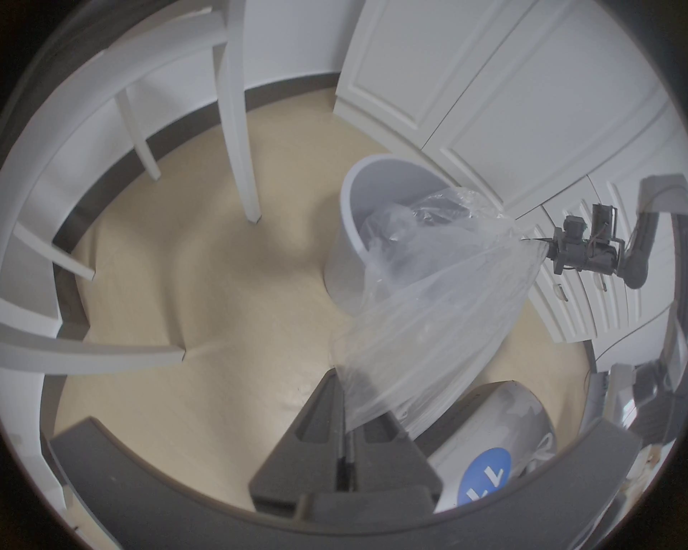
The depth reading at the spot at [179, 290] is 31.5 cm.
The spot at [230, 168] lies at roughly 42.9 cm from the camera.
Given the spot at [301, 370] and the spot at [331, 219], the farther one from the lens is the spot at [331, 219].
